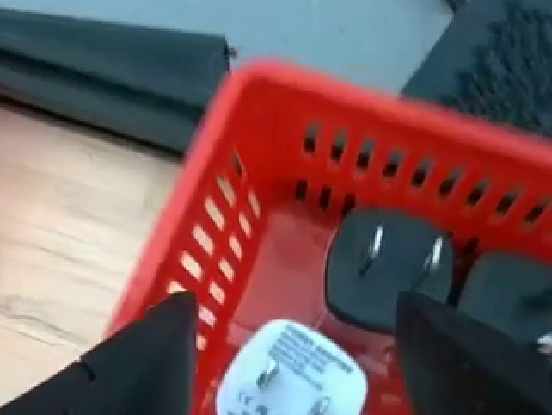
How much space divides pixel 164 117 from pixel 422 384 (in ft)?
0.351

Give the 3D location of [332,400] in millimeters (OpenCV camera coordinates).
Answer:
(12, 41, 118)

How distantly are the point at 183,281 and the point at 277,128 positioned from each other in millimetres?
44

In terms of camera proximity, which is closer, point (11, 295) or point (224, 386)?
point (224, 386)

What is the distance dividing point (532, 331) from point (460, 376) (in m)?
0.045

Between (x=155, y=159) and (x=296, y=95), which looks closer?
(x=296, y=95)

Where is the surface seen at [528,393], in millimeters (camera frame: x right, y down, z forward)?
(30, 22, 67)

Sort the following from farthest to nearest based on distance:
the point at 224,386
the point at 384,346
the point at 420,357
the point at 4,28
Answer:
1. the point at 4,28
2. the point at 384,346
3. the point at 224,386
4. the point at 420,357

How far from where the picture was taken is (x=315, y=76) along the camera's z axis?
123 millimetres

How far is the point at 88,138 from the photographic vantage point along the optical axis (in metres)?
0.183

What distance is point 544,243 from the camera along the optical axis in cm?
14.1

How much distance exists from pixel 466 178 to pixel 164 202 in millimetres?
91

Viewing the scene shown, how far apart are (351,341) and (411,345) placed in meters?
0.058

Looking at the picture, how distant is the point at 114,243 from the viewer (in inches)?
6.68

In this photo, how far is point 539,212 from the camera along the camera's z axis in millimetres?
133

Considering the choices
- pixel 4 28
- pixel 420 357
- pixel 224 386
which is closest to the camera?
pixel 420 357

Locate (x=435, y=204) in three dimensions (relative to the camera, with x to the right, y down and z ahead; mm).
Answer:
(39, -1, 141)

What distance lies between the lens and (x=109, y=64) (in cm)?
17.2

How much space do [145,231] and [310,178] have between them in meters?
0.055

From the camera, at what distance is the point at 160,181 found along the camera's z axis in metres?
0.177

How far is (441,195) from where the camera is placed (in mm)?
138

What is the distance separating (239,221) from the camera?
0.474 feet

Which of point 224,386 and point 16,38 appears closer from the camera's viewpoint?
point 224,386
